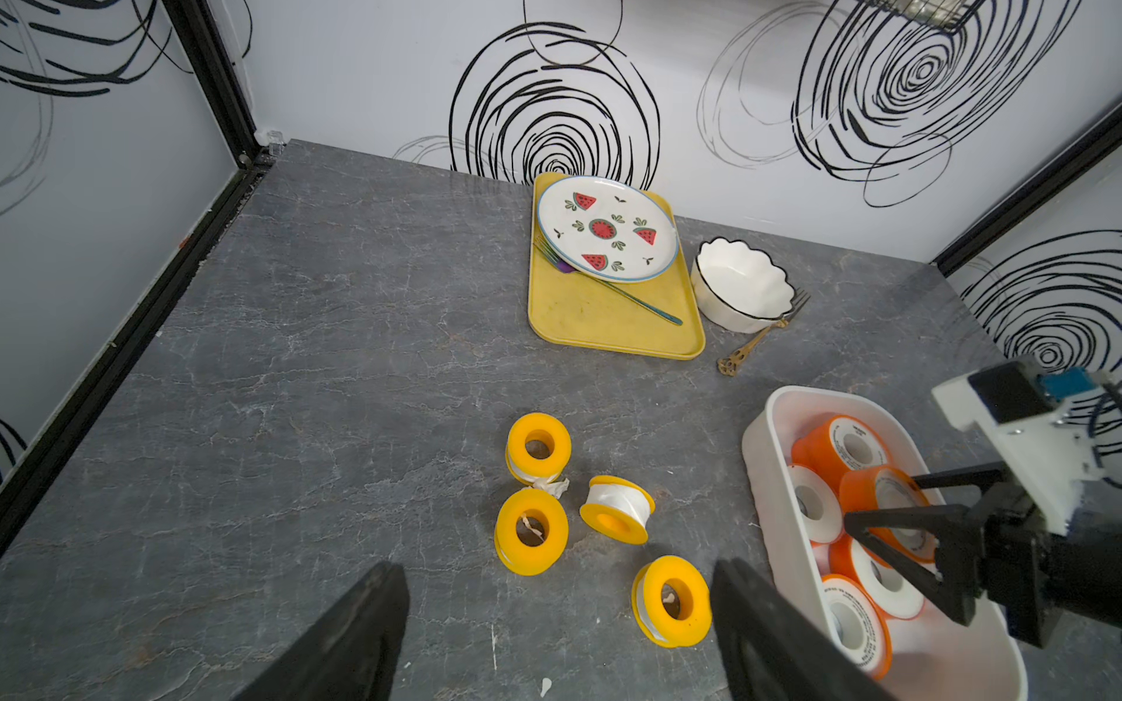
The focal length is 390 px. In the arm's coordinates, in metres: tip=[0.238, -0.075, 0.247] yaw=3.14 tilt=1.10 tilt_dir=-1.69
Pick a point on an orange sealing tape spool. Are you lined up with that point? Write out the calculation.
Orange sealing tape spool: pixel (879, 492)
Where the gripper would land if lowered straight down: (484, 629)
Error right in the picture ≈ 0.307 m
Error up in the picture ≈ 0.085 m
Picture right, in the arm's axes = (cos(yaw), sin(yaw)) = (cos(3.14), sin(3.14)) = (-1.000, 0.002)
Picture up, in the arm's axes = (-sin(yaw), cos(yaw)) = (-0.002, -1.000)
Move = error right × picture right + error up × picture up = 0.307 × (-1.000, 0.002) + 0.085 × (-0.002, -1.000) = (-0.307, -0.084) m
Target = tip + move = (0.238, -0.075) + (-0.307, -0.084) = (-0.069, -0.159) m
Distance to move = √((-0.307)² + (-0.084)²) = 0.318 m
Lined up (within 0.02 m)? 0.318 ≥ 0.02, so no
